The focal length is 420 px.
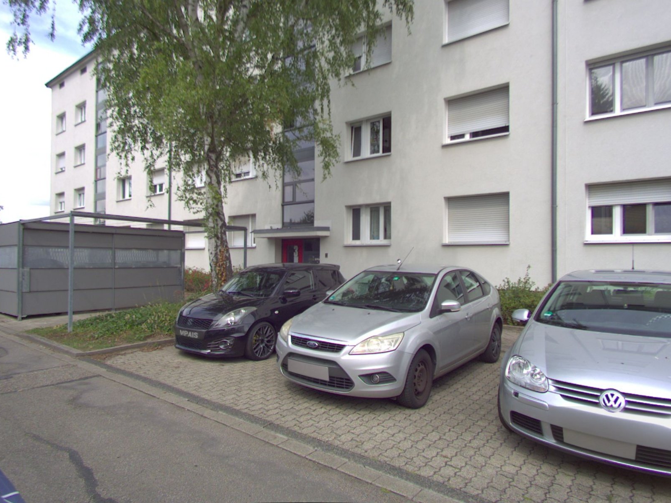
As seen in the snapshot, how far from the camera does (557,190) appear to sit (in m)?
10.3

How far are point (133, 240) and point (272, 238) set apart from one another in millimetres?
4924

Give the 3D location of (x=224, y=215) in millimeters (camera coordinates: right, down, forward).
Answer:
(-2377, -753, 8801)

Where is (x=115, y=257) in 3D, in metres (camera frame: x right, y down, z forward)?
(-6.08, 0.18, 11.20)

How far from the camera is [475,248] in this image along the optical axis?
11.5 meters

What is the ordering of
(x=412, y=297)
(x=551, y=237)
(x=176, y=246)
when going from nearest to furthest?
(x=412, y=297) < (x=551, y=237) < (x=176, y=246)

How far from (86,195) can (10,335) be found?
826 inches

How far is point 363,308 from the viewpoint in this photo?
5052mm

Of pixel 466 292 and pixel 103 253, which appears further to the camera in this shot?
pixel 103 253

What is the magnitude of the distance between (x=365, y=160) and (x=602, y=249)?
22.4 ft

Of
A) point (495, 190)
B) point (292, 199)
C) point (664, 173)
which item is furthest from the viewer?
point (292, 199)

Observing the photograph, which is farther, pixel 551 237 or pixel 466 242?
pixel 466 242

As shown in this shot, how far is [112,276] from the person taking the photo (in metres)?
11.1

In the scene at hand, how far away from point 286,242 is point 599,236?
32.6 feet

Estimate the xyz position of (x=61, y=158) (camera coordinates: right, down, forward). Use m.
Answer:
(-20.02, -6.61, 29.26)

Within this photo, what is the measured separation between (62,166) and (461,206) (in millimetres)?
29236

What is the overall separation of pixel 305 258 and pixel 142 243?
19.1ft

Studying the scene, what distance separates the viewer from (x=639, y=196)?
9.68 m

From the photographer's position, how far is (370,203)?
13.4 metres

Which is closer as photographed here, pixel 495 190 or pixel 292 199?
pixel 495 190

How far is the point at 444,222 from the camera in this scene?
1201 centimetres

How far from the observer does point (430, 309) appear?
4821mm

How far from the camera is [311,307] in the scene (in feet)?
17.2
